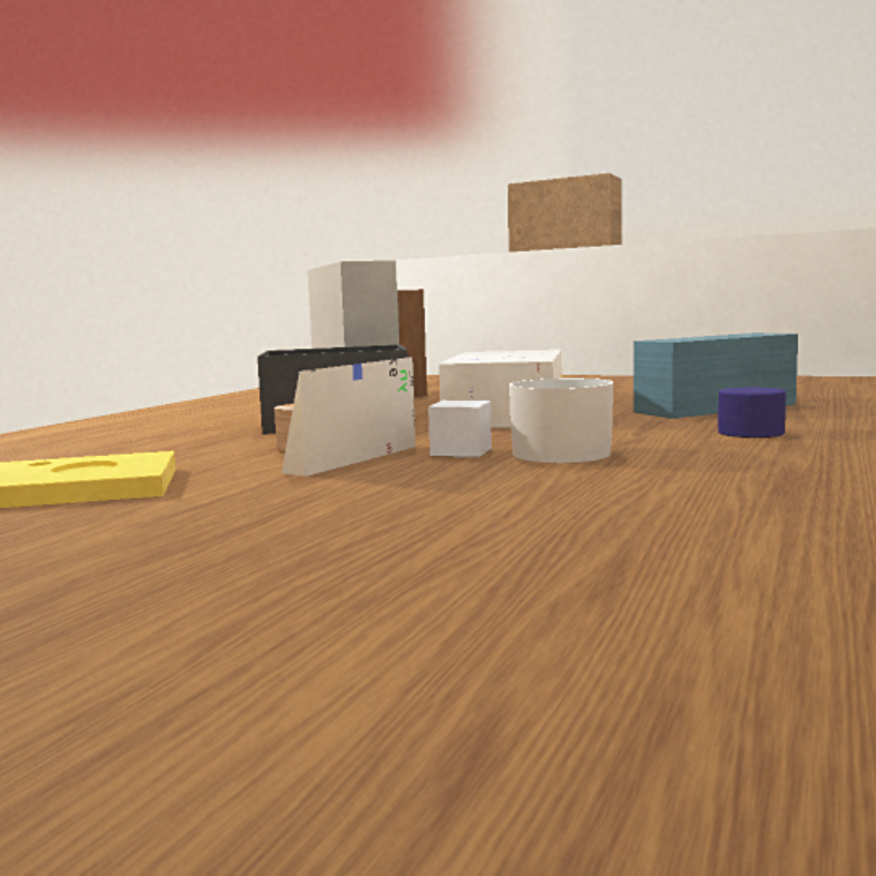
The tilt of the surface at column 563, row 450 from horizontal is 87 deg.
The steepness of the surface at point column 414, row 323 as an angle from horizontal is 90 deg.
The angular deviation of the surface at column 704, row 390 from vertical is 0 deg.
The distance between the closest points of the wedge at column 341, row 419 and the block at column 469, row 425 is 22 millimeters.
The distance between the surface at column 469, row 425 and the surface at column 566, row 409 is 66 millimeters.
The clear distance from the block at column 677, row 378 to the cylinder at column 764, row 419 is 67 millimeters.
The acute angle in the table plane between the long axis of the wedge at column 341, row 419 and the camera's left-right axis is 55 deg.
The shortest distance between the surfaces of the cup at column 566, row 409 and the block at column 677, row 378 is 144 millimeters.
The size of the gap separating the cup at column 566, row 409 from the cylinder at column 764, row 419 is 98 millimeters.
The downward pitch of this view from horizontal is 9 deg.
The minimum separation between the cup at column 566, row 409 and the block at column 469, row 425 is 17 millimeters.
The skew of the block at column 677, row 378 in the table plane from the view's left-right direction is 26 deg.
